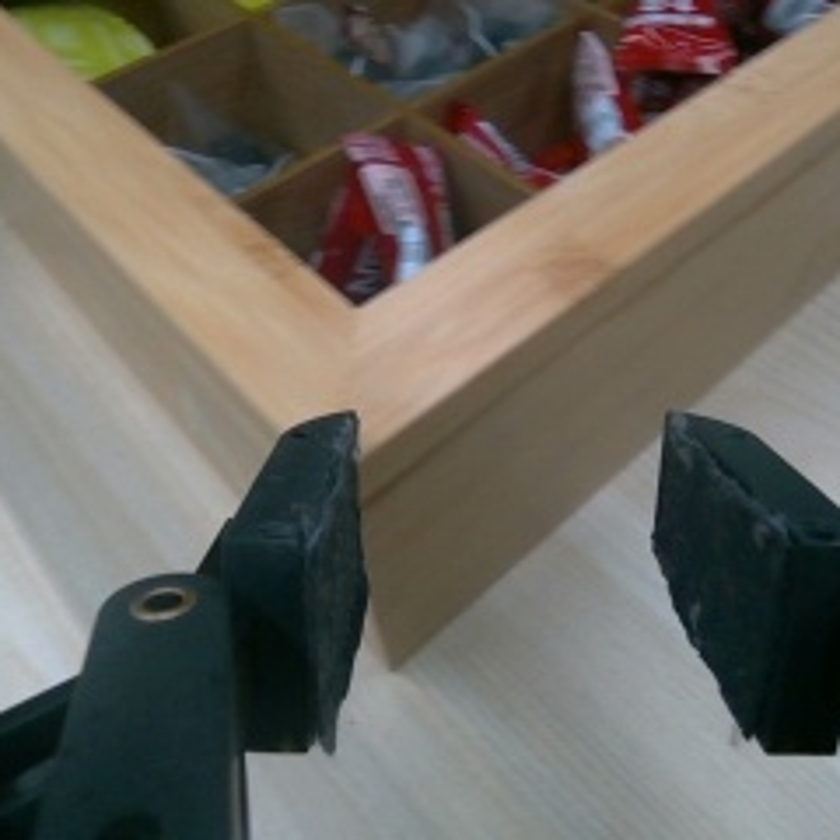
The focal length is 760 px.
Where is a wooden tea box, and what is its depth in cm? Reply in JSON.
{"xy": [617, 281], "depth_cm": 13.5}
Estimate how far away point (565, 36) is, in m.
0.206
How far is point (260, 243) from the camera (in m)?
0.138
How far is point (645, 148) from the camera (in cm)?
15.2
